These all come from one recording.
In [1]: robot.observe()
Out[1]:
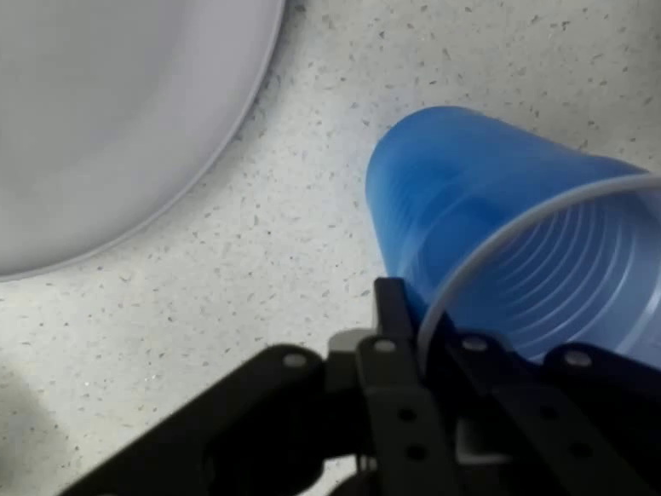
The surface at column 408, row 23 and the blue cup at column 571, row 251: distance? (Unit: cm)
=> 11.3 cm
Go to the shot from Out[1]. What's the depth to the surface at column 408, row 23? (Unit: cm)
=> 25.5 cm
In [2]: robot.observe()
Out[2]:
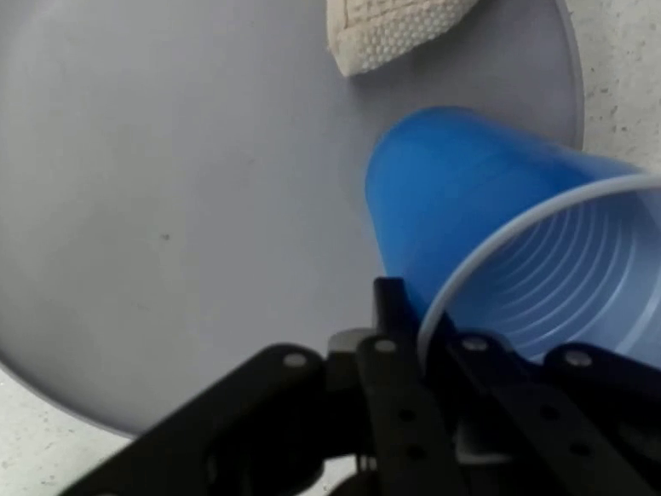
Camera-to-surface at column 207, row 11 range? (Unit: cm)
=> 22.3 cm
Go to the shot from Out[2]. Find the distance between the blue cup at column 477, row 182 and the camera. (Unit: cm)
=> 16.1 cm
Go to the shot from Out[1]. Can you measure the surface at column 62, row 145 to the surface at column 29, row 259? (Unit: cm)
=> 5.0 cm
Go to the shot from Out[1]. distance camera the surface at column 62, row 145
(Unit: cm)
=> 24.2 cm
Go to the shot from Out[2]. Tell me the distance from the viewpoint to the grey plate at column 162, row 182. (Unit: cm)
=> 24.8 cm
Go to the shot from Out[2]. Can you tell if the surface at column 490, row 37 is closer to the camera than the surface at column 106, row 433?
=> Yes
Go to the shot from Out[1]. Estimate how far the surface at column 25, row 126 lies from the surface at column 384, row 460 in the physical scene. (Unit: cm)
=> 21.2 cm
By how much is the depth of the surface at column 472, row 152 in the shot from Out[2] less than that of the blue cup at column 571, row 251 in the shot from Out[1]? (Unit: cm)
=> 2.9 cm
